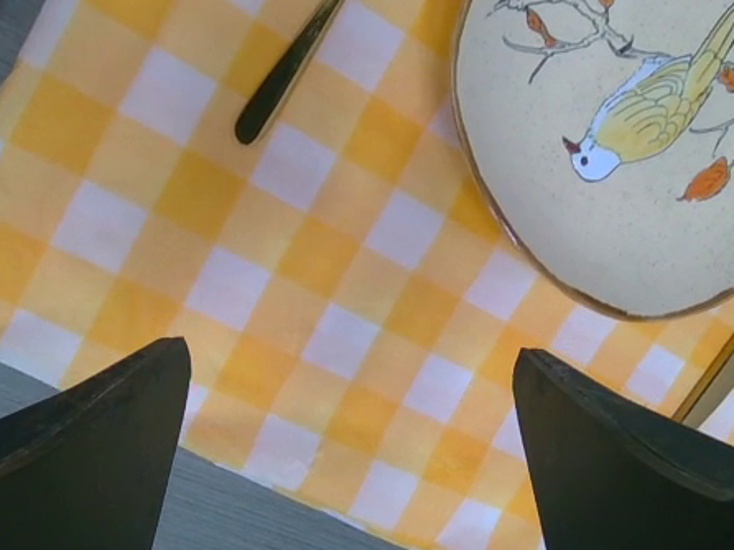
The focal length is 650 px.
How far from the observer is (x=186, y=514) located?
0.870 feet

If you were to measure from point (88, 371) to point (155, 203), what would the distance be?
0.220 ft

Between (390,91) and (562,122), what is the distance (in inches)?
2.84

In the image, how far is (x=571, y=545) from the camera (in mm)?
111

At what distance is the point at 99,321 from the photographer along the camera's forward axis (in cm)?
23.3

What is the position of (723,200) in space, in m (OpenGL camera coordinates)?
(0.161, 0.034, -0.292)

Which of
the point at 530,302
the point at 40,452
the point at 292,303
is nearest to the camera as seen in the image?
the point at 40,452

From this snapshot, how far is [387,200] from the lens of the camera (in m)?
0.256

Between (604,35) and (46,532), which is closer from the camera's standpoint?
(46,532)

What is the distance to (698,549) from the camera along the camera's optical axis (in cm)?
7.0

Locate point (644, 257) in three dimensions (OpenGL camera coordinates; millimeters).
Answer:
(122, 8, -284)

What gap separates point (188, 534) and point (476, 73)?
0.219 metres

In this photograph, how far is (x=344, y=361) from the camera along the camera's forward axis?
26.5 cm

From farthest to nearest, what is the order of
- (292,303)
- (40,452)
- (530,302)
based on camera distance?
(530,302) → (292,303) → (40,452)

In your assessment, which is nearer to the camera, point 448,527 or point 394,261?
point 394,261

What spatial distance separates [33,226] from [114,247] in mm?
27

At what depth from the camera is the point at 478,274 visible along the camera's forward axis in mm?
273

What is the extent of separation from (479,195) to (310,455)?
12.8 centimetres

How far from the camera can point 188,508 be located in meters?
0.265

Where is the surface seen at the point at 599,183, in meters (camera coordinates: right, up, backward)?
(0.098, 0.039, -0.273)

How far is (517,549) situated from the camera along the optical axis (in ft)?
1.004

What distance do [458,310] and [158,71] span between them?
0.491 ft

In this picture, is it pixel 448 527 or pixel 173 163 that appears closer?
pixel 173 163
